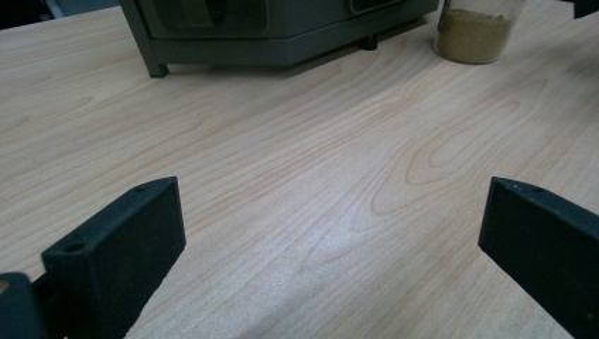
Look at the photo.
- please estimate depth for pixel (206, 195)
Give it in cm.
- Pixel (206, 195) has a depth from the camera of 18.2 cm.
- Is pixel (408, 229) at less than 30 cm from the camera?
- Yes.
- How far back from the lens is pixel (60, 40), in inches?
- Pixel (60, 40) lies at roughly 16.6 in from the camera.
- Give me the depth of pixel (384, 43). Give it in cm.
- The distance from the camera to pixel (384, 43) is 37.2 cm.
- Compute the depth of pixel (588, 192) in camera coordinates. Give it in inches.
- The estimated depth of pixel (588, 192) from the camera is 6.9 in.
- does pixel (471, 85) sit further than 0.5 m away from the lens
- No.
